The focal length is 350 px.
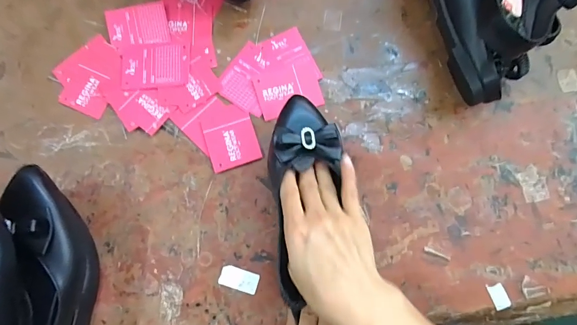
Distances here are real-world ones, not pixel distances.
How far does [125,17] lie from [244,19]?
0.145 m

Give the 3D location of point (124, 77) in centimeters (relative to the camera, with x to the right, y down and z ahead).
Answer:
(-19.3, -10.0, 41.3)

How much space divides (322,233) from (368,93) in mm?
189

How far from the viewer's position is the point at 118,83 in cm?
41.2

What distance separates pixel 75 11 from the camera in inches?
17.31

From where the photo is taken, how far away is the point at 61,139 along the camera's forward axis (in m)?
0.405

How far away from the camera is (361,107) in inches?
15.99

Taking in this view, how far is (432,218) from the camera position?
0.379 meters

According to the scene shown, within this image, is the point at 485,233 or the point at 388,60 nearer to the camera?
the point at 485,233

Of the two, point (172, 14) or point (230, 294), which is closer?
point (230, 294)

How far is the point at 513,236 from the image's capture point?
14.71 inches

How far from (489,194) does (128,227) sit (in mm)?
396

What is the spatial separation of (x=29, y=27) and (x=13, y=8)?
1.40 inches

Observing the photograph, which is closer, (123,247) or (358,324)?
(358,324)

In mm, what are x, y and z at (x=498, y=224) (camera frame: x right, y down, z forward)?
(226, 66, 377)

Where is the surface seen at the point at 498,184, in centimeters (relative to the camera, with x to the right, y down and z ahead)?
(23.0, 2.4, 38.5)

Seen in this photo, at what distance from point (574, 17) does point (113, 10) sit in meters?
0.560

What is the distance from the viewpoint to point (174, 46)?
1.388ft

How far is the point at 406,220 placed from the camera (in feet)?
1.245

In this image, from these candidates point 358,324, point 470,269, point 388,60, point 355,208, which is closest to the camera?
point 358,324

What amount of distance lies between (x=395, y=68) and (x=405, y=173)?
0.127m

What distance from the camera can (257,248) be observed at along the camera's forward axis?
0.376m

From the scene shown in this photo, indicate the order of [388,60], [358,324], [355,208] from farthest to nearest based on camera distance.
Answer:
[388,60] → [355,208] → [358,324]
